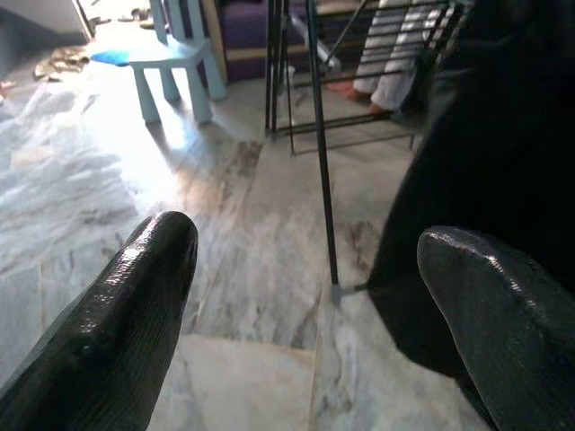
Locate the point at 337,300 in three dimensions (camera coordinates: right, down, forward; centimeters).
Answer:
(11.4, 21.9, 94.0)

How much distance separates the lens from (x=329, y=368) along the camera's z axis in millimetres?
824

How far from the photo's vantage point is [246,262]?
104.3 cm

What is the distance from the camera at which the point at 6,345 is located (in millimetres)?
883

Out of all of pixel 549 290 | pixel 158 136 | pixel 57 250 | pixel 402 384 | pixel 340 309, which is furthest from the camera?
pixel 158 136

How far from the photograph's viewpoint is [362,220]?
3.734ft

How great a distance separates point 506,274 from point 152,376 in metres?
0.072

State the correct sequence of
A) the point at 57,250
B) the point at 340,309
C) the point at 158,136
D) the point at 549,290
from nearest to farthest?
the point at 549,290 → the point at 340,309 → the point at 57,250 → the point at 158,136

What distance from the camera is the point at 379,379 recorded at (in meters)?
0.803

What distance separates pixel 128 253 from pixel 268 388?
0.813m

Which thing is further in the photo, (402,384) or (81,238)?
(81,238)

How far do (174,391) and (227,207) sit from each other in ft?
1.911

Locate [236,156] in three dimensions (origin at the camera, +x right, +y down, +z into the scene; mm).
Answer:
(-215, -223, 1404)

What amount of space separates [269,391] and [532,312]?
2.699 ft

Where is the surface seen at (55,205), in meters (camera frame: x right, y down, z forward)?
(-0.816, -0.033, 1.248)

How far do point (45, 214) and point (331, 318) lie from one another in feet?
3.309

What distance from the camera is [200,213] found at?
1.195 meters

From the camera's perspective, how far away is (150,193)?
1275mm

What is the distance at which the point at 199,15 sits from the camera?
1.569m

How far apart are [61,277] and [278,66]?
0.877m

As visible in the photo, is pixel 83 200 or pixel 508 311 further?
pixel 83 200

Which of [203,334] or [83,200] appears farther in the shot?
[83,200]

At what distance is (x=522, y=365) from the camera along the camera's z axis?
0.206 ft
